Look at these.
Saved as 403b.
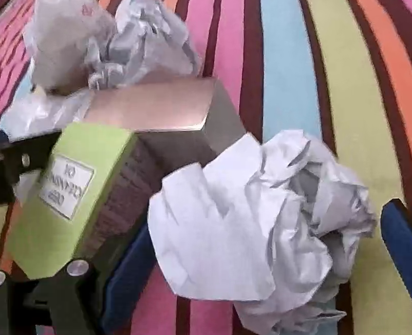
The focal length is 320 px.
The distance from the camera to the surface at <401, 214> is 3 inches.
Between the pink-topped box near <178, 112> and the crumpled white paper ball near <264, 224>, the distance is 3 inches.
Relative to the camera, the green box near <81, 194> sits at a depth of 5 inches.
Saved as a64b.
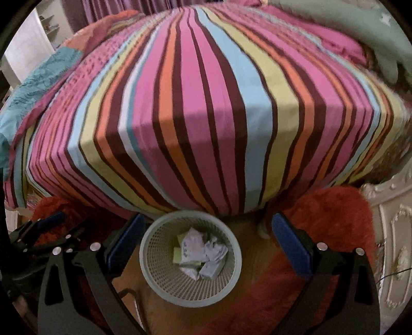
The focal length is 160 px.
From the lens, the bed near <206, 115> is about 6 inches away.
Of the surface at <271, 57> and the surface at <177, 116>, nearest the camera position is the surface at <177, 116>.
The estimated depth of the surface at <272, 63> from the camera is 7 inches.
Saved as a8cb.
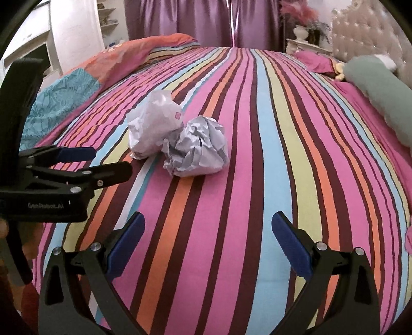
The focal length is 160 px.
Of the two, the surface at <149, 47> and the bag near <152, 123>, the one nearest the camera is the bag near <152, 123>.
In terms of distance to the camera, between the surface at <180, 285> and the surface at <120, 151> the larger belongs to the surface at <120, 151>.
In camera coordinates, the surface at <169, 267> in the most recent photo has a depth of 5 inches.
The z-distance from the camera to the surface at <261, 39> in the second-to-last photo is 9 inches.
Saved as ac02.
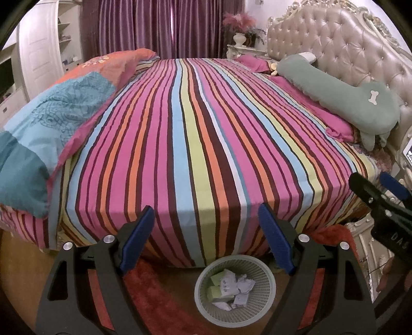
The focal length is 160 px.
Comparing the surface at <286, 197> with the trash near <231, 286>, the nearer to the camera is the surface at <286, 197>.
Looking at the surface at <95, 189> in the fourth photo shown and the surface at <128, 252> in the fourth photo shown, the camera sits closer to the surface at <128, 252> in the fourth photo shown.
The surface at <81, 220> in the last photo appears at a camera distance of 10 inches.
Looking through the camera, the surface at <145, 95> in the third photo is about 14 inches away.
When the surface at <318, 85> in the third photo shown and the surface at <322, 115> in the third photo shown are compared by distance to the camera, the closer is the surface at <322, 115> in the third photo shown.
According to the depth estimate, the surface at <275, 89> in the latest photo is 29 inches from the camera.
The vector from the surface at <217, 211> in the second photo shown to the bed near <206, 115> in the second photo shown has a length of 10 inches.
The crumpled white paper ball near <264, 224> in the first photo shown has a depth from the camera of 3 inches.
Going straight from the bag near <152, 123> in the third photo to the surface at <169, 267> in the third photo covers 5 inches.
